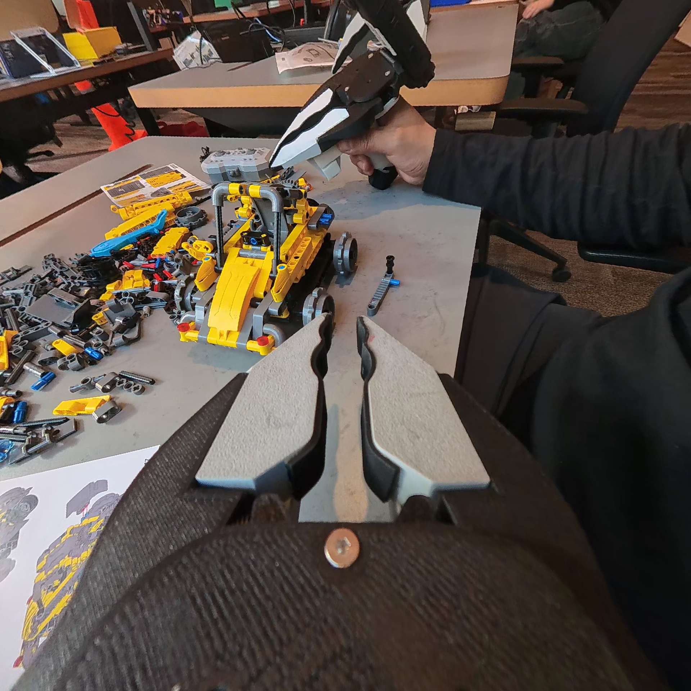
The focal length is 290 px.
Depth-wise, pixel x=303, y=383 exceeds pixel x=423, y=537 by 4cm.
In this photo, of pixel x=336, y=603 and pixel x=399, y=462, the one closer to the camera is pixel x=336, y=603.
Comparing pixel x=282, y=486 with pixel x=175, y=80, the object at greater depth is pixel x=175, y=80.
The estimated depth of pixel x=335, y=90 from the camera is 31cm.
Measured in 3D, the distance from pixel x=282, y=486 to pixel x=336, y=603 is 3cm.
